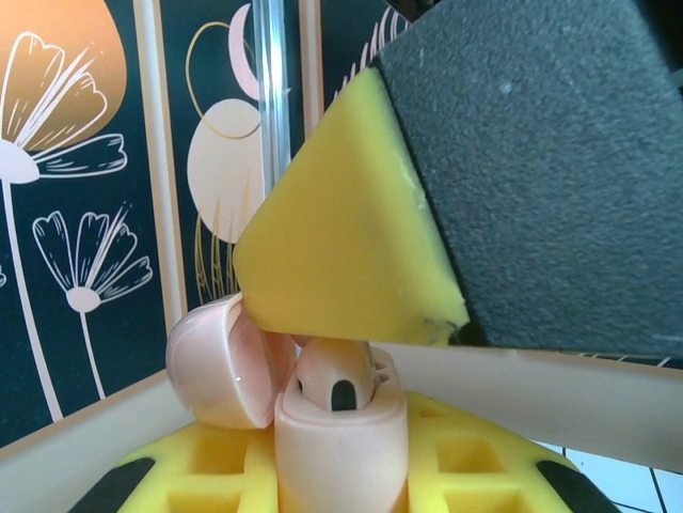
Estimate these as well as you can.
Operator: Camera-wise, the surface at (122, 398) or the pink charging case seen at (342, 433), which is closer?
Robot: That's the pink charging case seen at (342, 433).
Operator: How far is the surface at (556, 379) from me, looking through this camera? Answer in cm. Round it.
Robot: The surface at (556, 379) sits about 65 centimeters away.
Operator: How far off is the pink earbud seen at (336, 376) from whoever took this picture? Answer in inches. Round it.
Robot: Estimated at 3 inches.
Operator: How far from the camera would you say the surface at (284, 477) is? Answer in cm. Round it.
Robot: Somewhere near 7 centimeters.
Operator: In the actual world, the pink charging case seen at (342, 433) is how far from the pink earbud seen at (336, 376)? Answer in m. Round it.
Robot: approx 0.01 meters
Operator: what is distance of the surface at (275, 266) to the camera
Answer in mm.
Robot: Somewhere near 68 millimeters.
